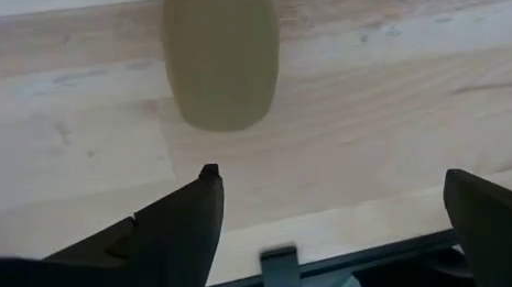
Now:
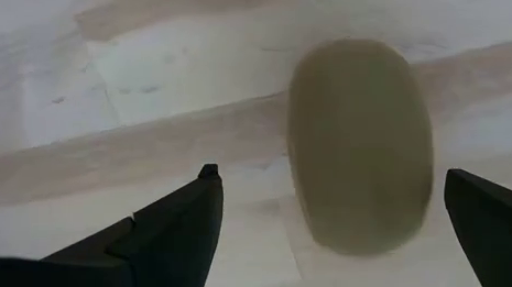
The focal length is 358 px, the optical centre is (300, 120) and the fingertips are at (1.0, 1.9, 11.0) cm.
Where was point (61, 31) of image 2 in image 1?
out of view
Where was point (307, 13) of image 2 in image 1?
out of view
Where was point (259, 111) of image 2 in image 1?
[133, 15]
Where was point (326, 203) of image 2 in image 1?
[196, 89]
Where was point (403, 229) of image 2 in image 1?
[257, 111]
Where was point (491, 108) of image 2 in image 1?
[330, 31]
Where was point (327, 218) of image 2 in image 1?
[197, 102]
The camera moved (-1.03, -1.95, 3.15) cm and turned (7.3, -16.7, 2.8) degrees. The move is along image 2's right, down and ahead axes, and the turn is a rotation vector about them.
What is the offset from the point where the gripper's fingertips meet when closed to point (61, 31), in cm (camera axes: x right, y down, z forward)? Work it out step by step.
Match in image 1: out of view, so can't triangulate
Depth ≈ 14.3 cm
Right of the camera ≈ -9.7 cm
Down from the camera ≈ -3.6 cm
Offset = (right, down, depth) − fingertips = (-9.7, -3.6, 14.3) − (1.0, 1.9, 11.0) = (-10.7, -5.5, 3.3) cm
Between the fingers? no
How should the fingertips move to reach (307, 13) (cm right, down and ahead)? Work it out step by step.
Match in image 1: out of view, so can't triangulate
Depth ≈ 13.4 cm
Right of the camera = (x − centre x) × depth / focal length = (307 − 300) × 13.4 / 358 = 0.3 cm
Down from the camera = (y − centre y) × depth / focal length = (13 − 120) × 13.4 / 358 = -4.0 cm
Offset = (right, down, depth) − fingertips = (0.3, -4.0, 13.4) − (1.0, 1.9, 11.0) = (-0.7, -5.9, 2.4) cm
Between the fingers? no
